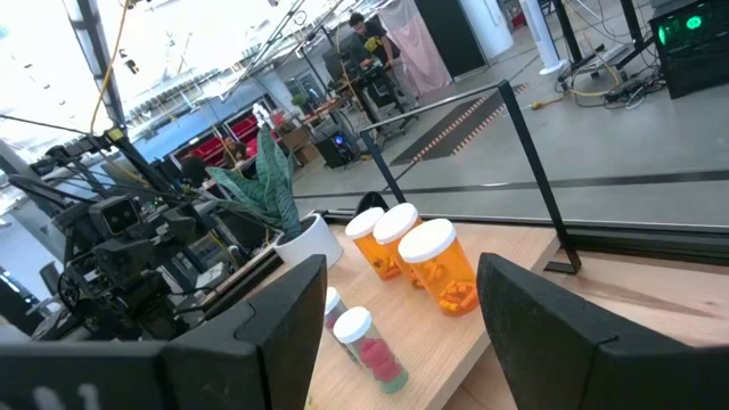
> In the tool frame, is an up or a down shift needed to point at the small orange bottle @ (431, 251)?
down
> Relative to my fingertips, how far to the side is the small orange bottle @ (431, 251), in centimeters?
3.5 centimeters to the right
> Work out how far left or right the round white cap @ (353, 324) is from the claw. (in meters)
0.020 meters to the left
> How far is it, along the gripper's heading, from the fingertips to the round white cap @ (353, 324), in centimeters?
11.0 centimeters
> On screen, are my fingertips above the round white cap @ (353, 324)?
yes
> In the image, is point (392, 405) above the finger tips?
no
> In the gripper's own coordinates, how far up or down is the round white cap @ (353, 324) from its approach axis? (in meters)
0.106 meters down
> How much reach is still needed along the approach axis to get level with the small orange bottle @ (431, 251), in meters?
0.144 meters
